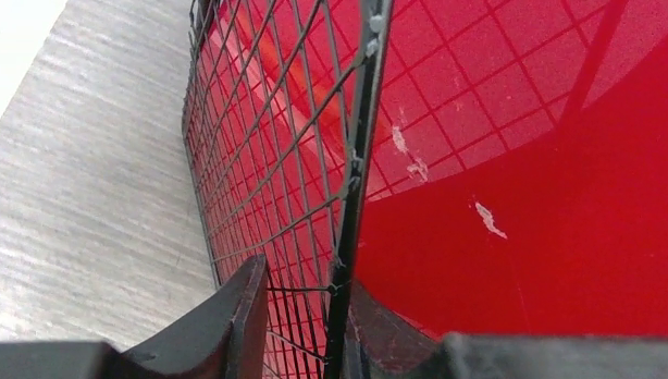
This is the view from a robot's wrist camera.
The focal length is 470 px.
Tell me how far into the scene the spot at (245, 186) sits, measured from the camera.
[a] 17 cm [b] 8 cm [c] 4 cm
[a] 17 cm
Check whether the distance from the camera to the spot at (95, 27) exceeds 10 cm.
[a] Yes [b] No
[a] Yes
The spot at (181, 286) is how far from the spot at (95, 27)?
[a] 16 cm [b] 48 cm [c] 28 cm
[a] 16 cm
